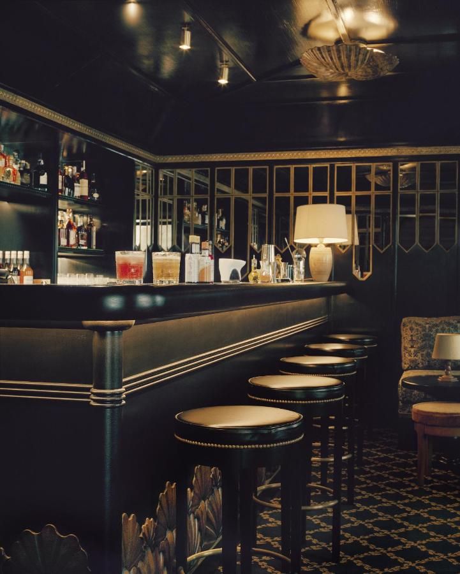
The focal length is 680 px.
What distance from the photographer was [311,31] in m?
4.80

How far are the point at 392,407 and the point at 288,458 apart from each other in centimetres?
434

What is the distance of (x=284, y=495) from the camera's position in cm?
238

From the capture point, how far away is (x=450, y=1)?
169 inches

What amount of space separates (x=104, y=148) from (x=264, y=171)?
66.8 inches

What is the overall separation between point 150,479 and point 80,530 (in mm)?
382

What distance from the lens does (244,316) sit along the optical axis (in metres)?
3.42

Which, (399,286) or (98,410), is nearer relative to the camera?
(98,410)

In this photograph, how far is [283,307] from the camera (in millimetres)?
4363

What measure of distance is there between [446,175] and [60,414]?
17.0 ft

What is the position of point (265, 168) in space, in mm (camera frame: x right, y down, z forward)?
(343, -1155, 6676)

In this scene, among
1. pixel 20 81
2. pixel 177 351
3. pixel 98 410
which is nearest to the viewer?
pixel 98 410

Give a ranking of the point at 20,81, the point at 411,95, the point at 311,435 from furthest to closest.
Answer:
the point at 411,95 > the point at 20,81 > the point at 311,435

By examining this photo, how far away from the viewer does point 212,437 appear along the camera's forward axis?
2.02 meters

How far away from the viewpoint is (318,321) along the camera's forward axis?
18.9ft

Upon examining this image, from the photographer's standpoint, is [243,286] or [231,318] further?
[231,318]

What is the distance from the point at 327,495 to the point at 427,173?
3.81 m

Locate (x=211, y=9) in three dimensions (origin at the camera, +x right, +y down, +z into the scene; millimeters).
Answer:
(-119, -1790, 4406)

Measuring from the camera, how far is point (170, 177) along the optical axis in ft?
23.0

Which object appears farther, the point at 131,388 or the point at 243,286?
the point at 243,286

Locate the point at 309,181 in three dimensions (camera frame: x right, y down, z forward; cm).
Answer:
(75, -100, 645)

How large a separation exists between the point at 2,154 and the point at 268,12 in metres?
2.08

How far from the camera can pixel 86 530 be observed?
195 centimetres
